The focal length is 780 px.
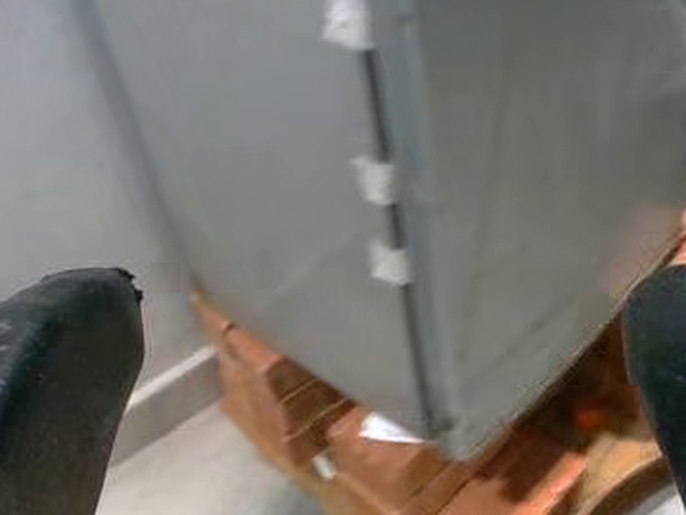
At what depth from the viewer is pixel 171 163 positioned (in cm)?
85.0

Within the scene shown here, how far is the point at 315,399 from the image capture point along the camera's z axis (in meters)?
0.954

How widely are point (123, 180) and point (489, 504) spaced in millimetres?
567

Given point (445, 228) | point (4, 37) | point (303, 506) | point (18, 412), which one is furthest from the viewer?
point (303, 506)

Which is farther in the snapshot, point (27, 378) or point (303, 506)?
point (303, 506)

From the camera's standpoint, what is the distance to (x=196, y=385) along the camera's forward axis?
1107 mm

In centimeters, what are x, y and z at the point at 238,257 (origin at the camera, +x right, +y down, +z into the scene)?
(-11.5, 0.0, 85.4)

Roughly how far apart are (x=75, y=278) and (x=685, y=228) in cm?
100.0

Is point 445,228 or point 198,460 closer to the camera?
point 445,228

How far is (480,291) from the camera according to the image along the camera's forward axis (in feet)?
2.100

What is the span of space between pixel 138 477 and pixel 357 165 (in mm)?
687

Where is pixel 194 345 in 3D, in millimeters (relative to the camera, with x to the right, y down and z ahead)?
(-210, 124, 1094)

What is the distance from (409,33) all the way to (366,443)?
0.467m

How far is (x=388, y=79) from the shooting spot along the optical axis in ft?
1.639

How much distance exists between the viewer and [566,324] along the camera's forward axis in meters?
0.785

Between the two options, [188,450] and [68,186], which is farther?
[188,450]

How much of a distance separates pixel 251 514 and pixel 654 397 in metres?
0.960

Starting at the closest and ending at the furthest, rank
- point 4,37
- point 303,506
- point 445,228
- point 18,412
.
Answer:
point 18,412 < point 445,228 < point 4,37 < point 303,506

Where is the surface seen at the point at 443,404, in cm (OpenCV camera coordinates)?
(8.9, 13.1, 69.4)

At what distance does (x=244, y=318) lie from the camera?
36.98 inches

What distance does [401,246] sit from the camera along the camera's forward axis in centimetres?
59.8

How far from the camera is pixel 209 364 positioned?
111.0 cm

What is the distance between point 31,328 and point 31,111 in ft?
2.767
